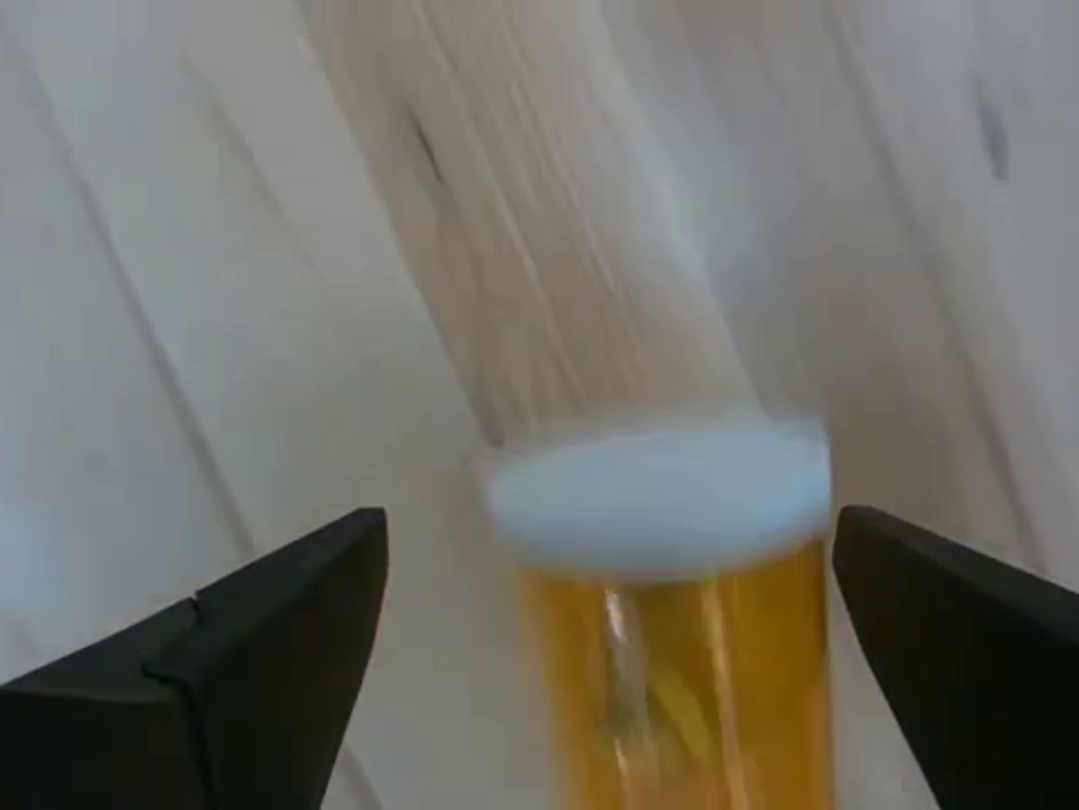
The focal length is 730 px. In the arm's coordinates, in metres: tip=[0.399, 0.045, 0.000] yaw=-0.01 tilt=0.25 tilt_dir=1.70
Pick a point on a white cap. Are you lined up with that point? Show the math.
White cap: pixel (679, 502)
Where the gripper would land: (614, 527)
Error right in the picture ~ 0.010 m
Error up in the picture ~ 0.003 m
Picture right, in the arm's axes = (cos(yaw), sin(yaw)) = (cos(-0.01), sin(-0.01)) = (1.000, -0.010)
Picture up, in the arm's axes = (-sin(yaw), cos(yaw)) = (0.010, 1.000)
Move = error right * picture right + error up * picture up = 0.010 * (1.000, -0.010) + 0.003 * (0.010, 1.000) = (0.010, 0.003) m
New position = tip + move = (0.399, 0.045) + (0.010, 0.003) = (0.409, 0.048) m
Length of the move = sqrt(0.010**2 + 0.003**2) = 0.010 m
Lined up (within 0.02 m)? 0.010 < 0.02, so yes
